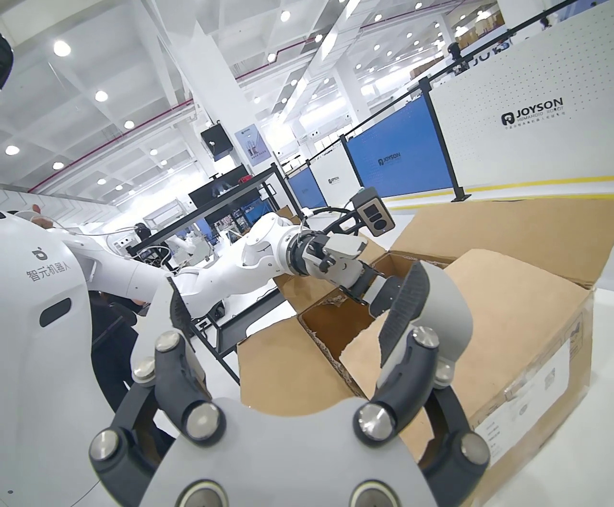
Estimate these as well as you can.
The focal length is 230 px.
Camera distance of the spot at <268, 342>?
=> 0.375 m
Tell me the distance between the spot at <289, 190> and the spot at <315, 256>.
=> 0.932 m
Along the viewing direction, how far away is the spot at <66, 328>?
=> 0.325 m
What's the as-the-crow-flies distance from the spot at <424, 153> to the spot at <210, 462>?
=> 2.708 m
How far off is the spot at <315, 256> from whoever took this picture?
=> 0.286 m
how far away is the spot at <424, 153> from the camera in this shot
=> 2.222 m
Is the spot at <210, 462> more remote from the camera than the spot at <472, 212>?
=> no
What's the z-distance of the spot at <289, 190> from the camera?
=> 1.159 m
